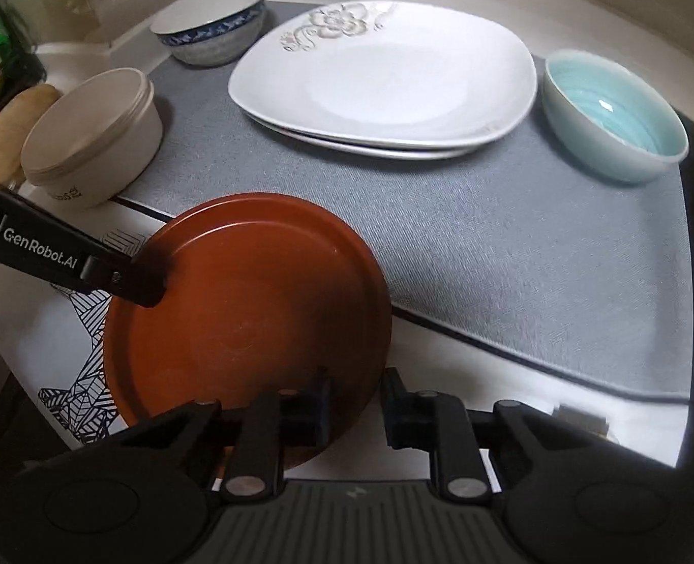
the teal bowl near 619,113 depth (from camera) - 231 millimeters
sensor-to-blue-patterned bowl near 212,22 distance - 253 millimeters
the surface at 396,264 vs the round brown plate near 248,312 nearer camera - the round brown plate near 248,312
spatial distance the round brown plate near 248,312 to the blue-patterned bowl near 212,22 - 259 millimeters
